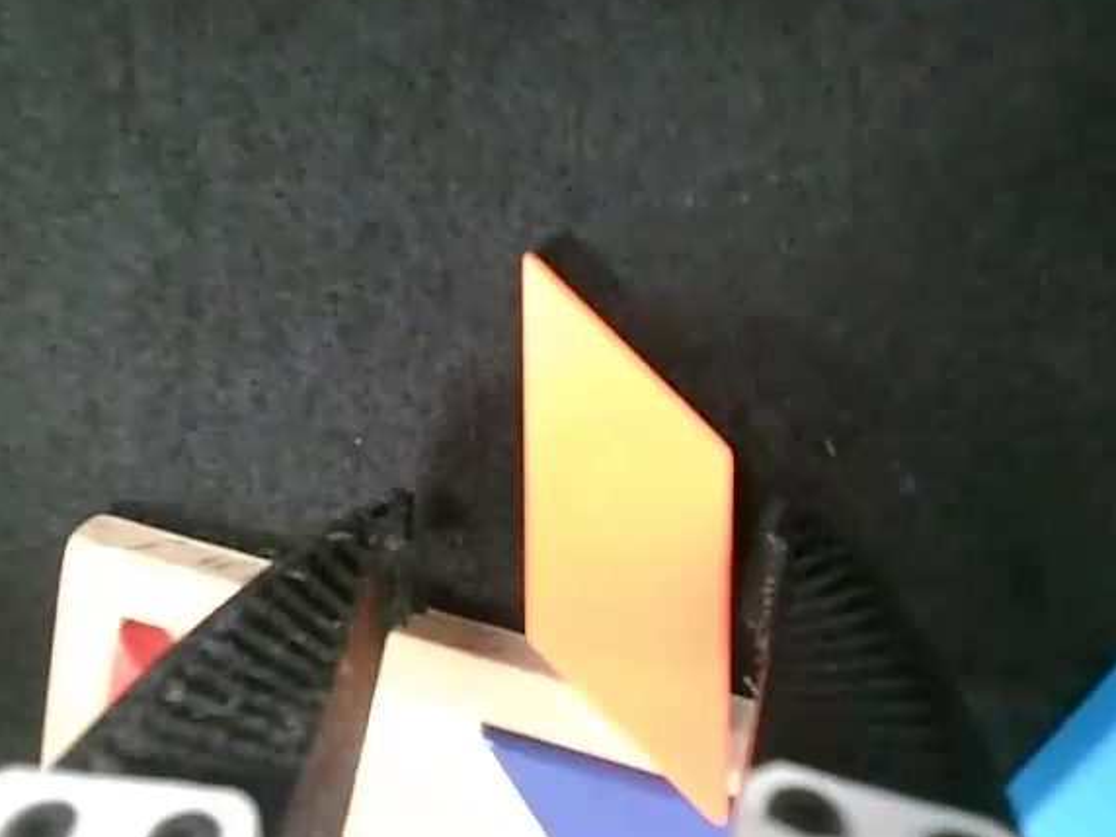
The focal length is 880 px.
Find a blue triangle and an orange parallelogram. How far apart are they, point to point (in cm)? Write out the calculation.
Blue triangle: at (617, 820), depth: about 12.8 cm
Orange parallelogram: at (625, 469), depth: about 11.5 cm
Gap across the image: about 5.2 cm
Depth gap = 12.8 - 11.5 = 1.3 cm
Straight-line distance = sqrt(gap across the image^2 + depth gap^2) = sqrt(5.2^2 + 1.3^2) = 5.4 cm
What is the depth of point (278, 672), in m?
0.094
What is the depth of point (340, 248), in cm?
11.7
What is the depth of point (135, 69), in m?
0.113
